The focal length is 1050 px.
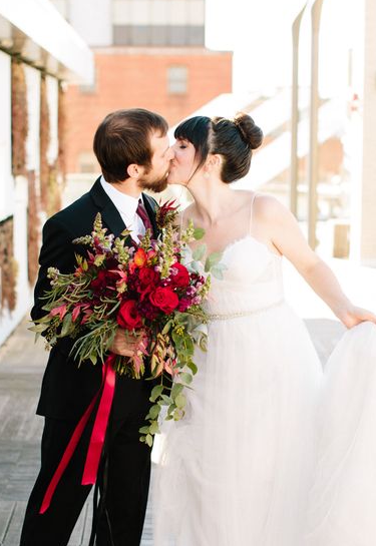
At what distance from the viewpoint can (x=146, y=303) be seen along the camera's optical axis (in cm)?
288

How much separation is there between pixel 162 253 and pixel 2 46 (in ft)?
21.6

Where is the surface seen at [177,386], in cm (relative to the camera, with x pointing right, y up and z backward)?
(-3, -33, -309)

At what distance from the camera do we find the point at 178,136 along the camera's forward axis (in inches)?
129

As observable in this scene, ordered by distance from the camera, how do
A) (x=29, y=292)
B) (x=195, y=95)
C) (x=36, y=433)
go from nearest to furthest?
(x=36, y=433), (x=29, y=292), (x=195, y=95)

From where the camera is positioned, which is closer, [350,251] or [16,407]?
[16,407]

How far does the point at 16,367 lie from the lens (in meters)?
8.27

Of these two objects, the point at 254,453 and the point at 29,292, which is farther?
the point at 29,292

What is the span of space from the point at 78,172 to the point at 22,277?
130 feet

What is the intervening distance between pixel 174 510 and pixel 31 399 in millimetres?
3929

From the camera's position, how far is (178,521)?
331 cm

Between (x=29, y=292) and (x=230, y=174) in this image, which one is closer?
(x=230, y=174)

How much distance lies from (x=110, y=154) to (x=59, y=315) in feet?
1.61

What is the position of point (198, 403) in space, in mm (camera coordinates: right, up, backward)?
(31, -406, -3276)

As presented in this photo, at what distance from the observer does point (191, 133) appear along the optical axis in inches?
128

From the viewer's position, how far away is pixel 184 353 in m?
3.03

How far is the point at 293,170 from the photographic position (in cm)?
1848

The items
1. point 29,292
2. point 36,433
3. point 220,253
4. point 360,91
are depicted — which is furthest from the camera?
point 360,91

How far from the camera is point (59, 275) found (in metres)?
2.98

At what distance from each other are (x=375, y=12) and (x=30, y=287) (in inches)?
287

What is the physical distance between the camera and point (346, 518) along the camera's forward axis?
3033mm

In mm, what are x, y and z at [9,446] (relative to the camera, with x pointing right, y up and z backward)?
(-1005, -976, -5900)

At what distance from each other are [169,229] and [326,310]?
26.4 ft
